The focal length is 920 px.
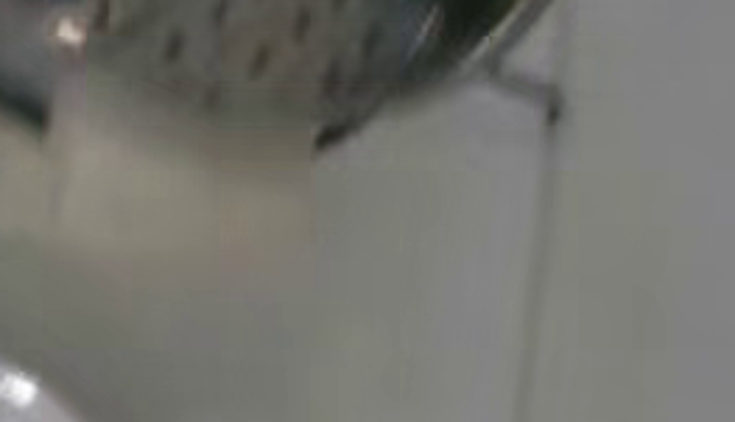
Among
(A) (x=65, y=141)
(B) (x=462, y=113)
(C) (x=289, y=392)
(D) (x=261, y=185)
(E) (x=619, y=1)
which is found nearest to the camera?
(A) (x=65, y=141)

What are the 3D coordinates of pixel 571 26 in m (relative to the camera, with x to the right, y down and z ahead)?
(0.133, -0.121, 0.671)

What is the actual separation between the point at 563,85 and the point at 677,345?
201mm

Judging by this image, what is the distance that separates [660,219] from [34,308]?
17.73 inches

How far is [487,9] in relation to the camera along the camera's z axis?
1.170 feet

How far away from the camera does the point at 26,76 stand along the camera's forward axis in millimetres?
282

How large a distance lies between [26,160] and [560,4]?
0.451 meters

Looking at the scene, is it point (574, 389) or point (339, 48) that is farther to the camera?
point (574, 389)

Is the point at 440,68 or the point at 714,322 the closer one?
the point at 440,68

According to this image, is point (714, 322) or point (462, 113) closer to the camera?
point (462, 113)

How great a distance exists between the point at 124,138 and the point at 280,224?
0.059m

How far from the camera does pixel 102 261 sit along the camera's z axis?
1.498ft

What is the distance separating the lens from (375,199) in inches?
21.98

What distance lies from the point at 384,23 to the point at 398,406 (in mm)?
243

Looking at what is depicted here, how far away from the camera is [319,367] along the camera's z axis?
51.9cm

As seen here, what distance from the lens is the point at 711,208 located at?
2.368 ft

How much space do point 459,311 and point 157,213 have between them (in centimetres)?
33.7

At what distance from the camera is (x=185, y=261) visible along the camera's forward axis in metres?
0.483

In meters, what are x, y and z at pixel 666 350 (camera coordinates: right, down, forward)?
(0.207, 0.100, 0.675)

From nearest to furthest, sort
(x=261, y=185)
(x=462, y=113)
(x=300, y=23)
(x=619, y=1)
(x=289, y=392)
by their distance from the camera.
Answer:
(x=261, y=185) < (x=300, y=23) < (x=289, y=392) < (x=462, y=113) < (x=619, y=1)

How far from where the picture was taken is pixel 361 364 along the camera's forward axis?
53.6 centimetres

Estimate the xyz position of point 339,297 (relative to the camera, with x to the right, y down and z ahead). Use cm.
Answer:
(-1.7, 5.0, 53.4)

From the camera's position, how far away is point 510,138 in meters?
0.625
